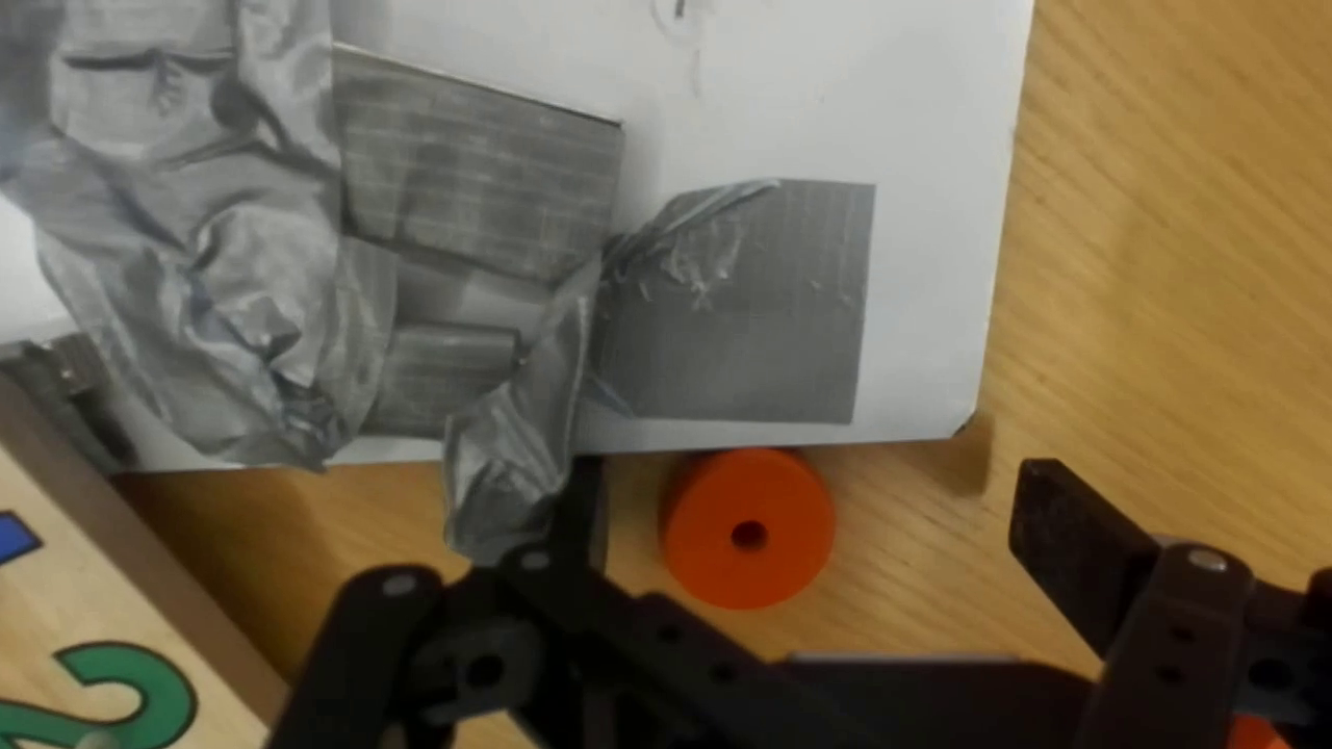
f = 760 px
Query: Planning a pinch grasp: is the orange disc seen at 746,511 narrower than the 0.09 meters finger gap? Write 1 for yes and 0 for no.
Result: 1
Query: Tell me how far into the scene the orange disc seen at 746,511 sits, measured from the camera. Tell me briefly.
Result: Somewhere near 0.150 meters.
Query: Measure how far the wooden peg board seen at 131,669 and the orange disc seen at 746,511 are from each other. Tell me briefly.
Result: About 0.113 meters, straight-line.
